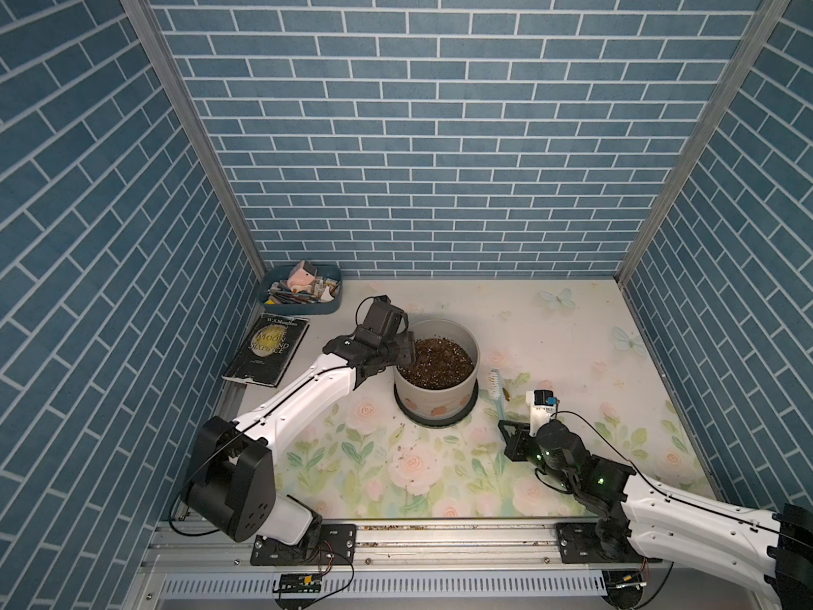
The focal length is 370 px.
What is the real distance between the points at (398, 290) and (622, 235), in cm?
71.0
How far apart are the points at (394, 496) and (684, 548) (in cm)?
52.9
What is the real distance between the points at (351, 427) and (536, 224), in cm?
76.5
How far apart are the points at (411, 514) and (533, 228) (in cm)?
83.0
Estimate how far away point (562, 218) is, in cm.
109.8
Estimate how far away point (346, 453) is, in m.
0.87
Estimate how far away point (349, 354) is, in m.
0.59
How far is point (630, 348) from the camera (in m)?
1.07
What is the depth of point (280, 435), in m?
0.46
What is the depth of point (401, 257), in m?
1.21
